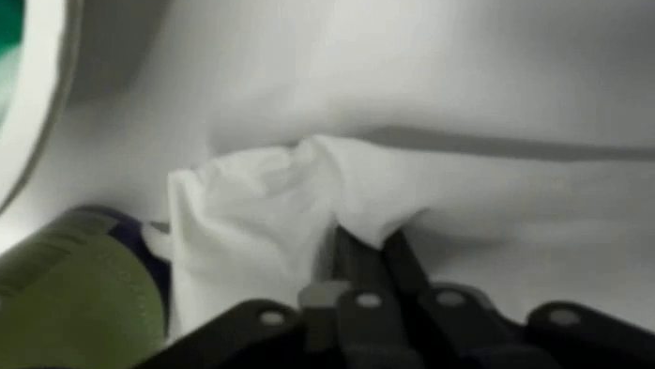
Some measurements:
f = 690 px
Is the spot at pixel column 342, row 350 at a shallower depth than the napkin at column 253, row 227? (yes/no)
Yes.
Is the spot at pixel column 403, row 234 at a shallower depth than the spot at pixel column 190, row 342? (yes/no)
No.
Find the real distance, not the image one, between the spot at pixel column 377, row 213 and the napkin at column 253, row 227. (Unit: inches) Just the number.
1.2
